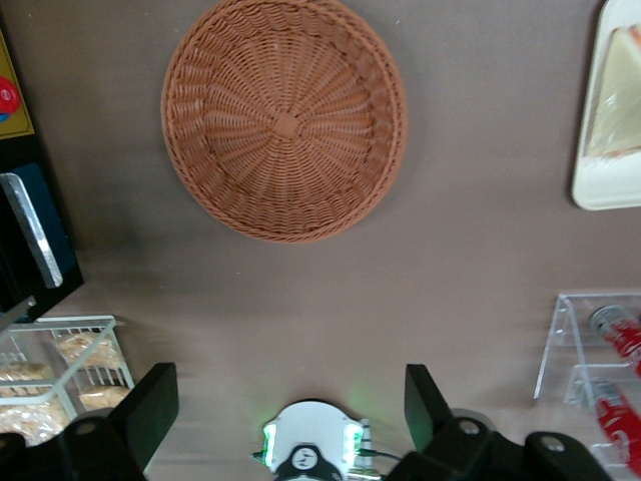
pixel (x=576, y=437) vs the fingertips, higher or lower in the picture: lower
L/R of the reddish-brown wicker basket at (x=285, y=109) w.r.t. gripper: left
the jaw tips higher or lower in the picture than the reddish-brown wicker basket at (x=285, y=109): lower
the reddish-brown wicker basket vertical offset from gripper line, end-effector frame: up by 0.167 m
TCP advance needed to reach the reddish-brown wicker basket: 0.359 m
